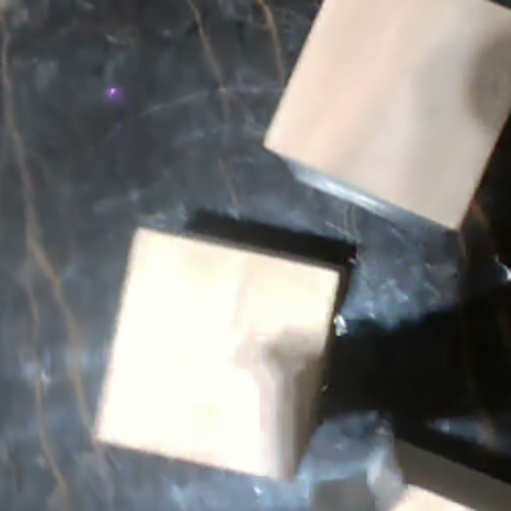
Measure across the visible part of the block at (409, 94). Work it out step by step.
Actual size ≈ 5.7 cm
Endpoints: (304, 49), (497, 133)
Size in pixels = √((497 - 304)² + (133 - 49)²) = 210 px
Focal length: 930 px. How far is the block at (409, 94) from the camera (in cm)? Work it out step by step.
Distance from the camera = focal length × actual size / size in pixels = 930 × 5.7 / 210 = 25.2 cm
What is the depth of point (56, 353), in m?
0.32
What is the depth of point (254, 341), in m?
0.26
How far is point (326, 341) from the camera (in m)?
0.26
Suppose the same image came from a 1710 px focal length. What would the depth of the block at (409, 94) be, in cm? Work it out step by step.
Distance from the camera = focal length × actual size / size in pixels = 1710 × 5.7 / 210 = 46.4 cm
